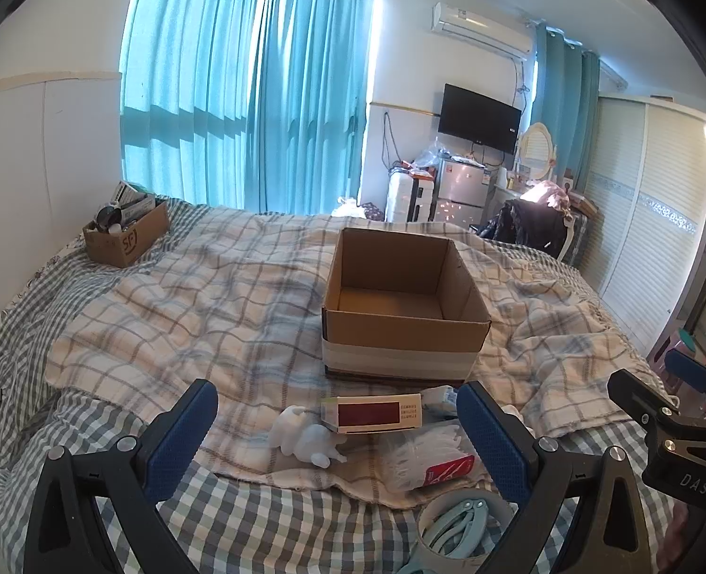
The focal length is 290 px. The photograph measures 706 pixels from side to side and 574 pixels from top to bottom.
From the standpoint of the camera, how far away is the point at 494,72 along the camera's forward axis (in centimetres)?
175.5

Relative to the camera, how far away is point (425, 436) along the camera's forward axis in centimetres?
24.1

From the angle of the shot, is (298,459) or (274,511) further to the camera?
(298,459)

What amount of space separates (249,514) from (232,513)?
0.013 m

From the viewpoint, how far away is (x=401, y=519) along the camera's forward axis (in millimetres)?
194

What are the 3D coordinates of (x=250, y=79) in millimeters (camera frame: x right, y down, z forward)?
(-766, -1629, 1736)

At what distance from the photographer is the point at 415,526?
0.187 metres

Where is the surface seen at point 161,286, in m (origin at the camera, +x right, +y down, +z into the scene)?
(-0.352, -0.005, 0.454)

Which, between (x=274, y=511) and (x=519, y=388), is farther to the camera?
(x=519, y=388)

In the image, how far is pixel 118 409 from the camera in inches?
7.21

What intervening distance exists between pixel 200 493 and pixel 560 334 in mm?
527

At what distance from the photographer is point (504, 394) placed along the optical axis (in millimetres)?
322

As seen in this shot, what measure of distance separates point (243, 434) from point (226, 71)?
193.7 centimetres

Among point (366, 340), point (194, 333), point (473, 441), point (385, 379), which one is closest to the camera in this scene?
point (473, 441)

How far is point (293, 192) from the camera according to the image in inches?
94.03

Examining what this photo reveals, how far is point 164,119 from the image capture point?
89.7 centimetres

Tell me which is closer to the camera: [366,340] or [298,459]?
[298,459]

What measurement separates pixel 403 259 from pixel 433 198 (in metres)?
1.716

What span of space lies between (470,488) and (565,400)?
16.3cm

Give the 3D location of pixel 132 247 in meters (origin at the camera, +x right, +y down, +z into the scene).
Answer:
(-0.512, -0.099, 0.533)

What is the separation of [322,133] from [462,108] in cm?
116.4

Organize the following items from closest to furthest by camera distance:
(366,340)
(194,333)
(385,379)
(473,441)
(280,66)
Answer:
(473,441) < (366,340) < (385,379) < (194,333) < (280,66)

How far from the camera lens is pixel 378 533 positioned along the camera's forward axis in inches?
6.97
